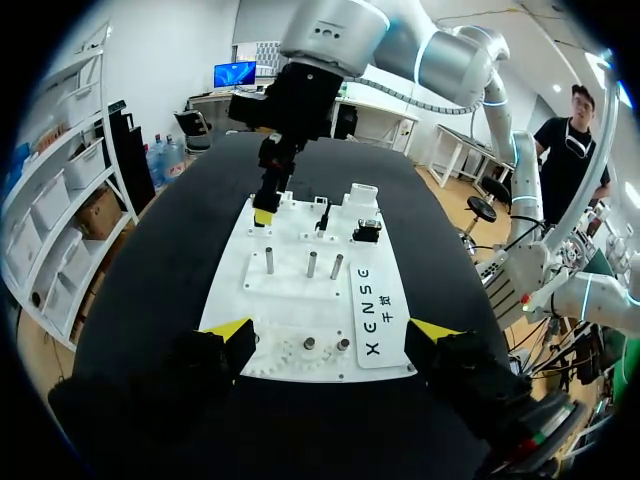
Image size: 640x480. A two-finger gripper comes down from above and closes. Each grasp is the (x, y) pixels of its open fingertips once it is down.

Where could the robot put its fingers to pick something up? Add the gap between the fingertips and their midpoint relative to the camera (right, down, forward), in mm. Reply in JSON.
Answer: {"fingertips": [[348, 236], [379, 239]], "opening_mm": 51, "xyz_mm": [53, -11, 325]}

